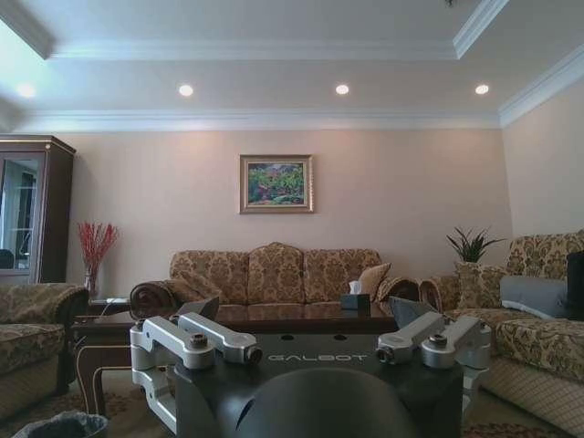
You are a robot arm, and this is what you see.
The direct distance between the surface at [225, 242] and the surface at [577, 161] works out to 10.9 feet.
In the real scene, the surface at [566, 16] and the surface at [338, 313] are separated by 9.1 feet, point to point.
For the surface at [349, 289] versus the surface at [232, 140], the deeper object is the surface at [232, 140].
The camera depth at the surface at [225, 242] is 12.3 feet.
The z-distance from the camera to the surface at [577, 161] is 10.1 feet.
